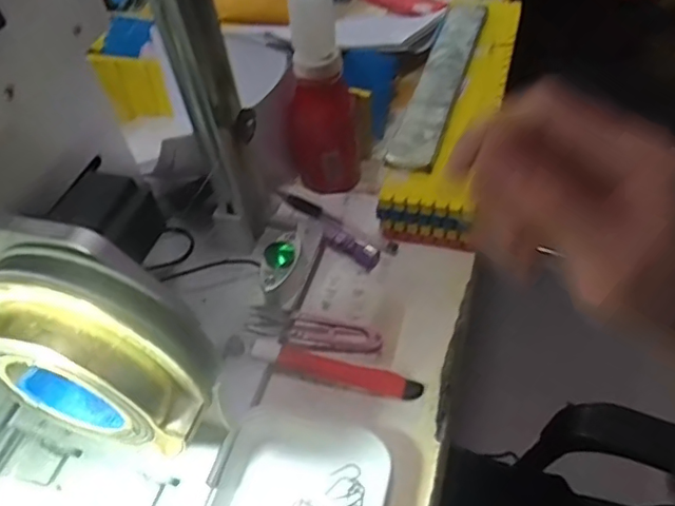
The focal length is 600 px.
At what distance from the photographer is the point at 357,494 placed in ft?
1.25

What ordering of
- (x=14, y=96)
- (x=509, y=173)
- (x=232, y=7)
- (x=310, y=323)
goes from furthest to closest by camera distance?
(x=232, y=7)
(x=310, y=323)
(x=14, y=96)
(x=509, y=173)

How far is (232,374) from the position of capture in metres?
0.42

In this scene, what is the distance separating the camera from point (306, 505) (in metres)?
0.38

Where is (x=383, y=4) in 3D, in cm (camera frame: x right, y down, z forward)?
(6.0, -32.5, 77.1)

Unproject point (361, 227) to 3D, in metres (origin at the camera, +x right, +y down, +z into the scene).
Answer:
(0.021, -0.023, 0.522)

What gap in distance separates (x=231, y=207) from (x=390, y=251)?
0.457ft

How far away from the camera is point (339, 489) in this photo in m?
0.38

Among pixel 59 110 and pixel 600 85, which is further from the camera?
pixel 600 85

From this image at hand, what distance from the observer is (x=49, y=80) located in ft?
1.26

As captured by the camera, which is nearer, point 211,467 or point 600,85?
point 211,467

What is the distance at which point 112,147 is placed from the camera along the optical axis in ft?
1.62

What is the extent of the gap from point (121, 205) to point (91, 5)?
5.42 inches

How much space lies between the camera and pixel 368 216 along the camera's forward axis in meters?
0.53

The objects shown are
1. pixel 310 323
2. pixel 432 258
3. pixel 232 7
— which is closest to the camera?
pixel 310 323

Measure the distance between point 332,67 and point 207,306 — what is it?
0.21 m

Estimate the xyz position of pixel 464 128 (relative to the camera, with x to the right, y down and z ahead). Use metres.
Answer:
(0.116, -0.114, 0.539)

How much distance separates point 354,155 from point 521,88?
0.75m

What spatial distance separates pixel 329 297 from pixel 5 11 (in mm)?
292

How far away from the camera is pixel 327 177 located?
1.798 ft

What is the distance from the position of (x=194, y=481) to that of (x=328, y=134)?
12.00 inches

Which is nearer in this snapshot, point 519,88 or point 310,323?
point 310,323

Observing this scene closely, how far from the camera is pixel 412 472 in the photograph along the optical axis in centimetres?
39.4
